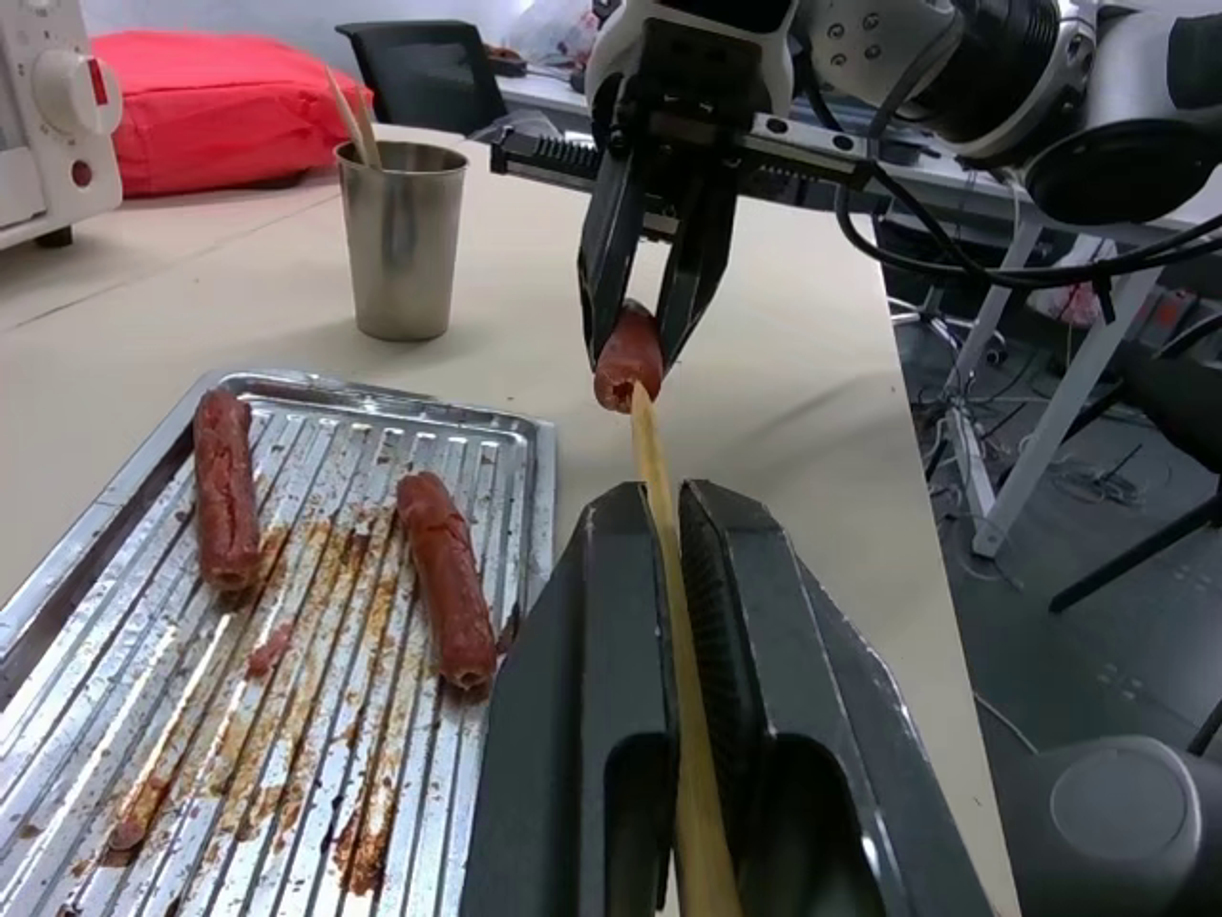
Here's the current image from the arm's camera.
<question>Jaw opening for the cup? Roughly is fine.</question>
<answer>Around 5 centimeters, I'd say.</answer>
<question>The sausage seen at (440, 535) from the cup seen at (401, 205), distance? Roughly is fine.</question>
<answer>Estimated: 19 centimeters.</answer>
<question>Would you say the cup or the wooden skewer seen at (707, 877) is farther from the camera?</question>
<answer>My answer is the cup.</answer>
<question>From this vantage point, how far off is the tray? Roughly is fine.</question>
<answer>That's 18 centimeters.</answer>
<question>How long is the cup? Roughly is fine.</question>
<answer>Maybe 10 centimeters.</answer>
